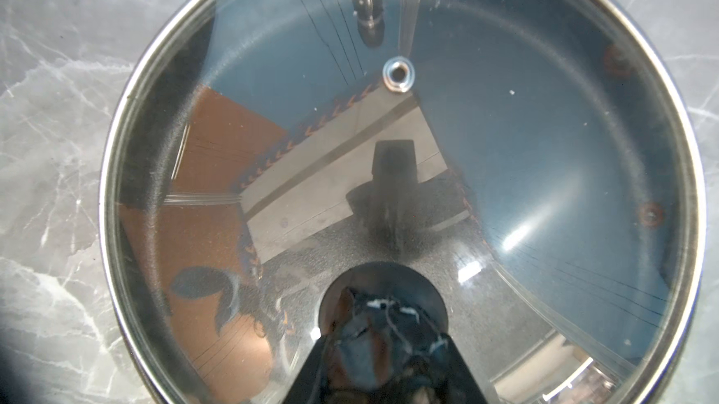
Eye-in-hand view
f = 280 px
With respect to the fingers, the lid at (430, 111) is located on the right.
Relative to the camera, the lid sits at a depth of 118 mm.
